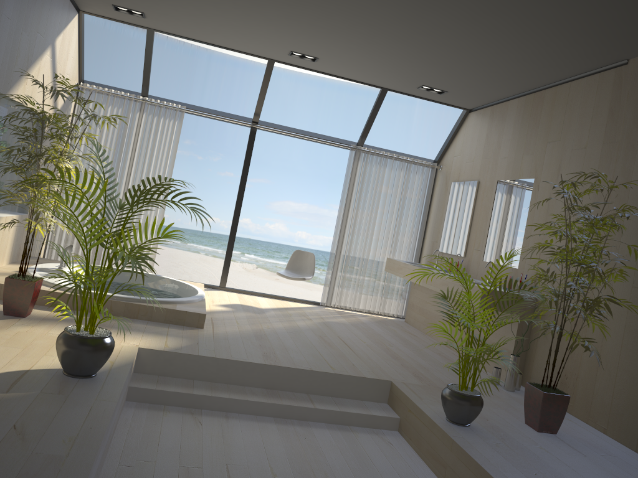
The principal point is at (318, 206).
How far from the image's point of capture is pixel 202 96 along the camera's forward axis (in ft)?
54.7

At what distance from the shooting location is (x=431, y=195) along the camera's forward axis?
7.35m

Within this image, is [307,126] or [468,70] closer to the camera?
[468,70]

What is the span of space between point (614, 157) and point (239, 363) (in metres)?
3.20

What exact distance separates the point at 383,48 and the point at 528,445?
3487mm

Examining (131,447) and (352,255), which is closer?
(131,447)

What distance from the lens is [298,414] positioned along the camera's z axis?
3.68 metres

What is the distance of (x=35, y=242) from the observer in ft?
19.3

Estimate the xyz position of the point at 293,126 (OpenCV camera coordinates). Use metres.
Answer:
(-0.81, -2.50, 17.25)

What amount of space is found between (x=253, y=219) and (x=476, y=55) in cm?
1284

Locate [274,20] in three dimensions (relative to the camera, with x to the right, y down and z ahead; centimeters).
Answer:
(-40, -166, 493)

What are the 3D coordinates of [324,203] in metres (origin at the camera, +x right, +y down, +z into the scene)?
(0.17, -0.07, 17.28)

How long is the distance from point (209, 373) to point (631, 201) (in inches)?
128

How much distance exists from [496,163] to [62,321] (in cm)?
441

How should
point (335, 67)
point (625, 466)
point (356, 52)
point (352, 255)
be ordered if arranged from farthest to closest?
point (352, 255), point (335, 67), point (356, 52), point (625, 466)

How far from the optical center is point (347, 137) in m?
17.3

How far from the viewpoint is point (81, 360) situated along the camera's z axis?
2889 millimetres

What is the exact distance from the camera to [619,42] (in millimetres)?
4003

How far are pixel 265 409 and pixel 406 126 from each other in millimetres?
14544

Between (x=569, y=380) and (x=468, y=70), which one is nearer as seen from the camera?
(x=569, y=380)

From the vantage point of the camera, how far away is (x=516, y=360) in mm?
4493

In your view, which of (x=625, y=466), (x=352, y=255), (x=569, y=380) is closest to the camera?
(x=625, y=466)

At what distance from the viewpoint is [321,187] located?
17287 mm
